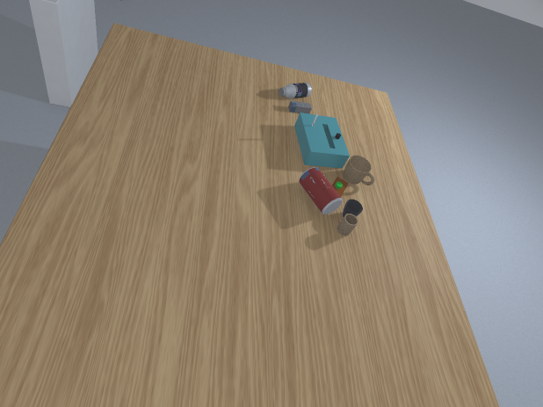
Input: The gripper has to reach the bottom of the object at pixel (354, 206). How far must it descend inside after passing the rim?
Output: 42 mm
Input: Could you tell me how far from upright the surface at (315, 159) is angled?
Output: 0 degrees
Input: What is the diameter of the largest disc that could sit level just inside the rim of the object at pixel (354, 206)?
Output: 46 mm
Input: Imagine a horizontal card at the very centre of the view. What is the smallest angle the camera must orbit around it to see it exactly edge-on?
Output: 49 degrees
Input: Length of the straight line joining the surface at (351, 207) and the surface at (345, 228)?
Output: 93 mm
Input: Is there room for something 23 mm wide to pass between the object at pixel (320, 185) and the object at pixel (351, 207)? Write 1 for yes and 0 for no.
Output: 0
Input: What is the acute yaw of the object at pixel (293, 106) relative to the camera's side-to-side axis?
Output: 9 degrees
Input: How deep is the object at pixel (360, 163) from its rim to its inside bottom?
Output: 58 mm
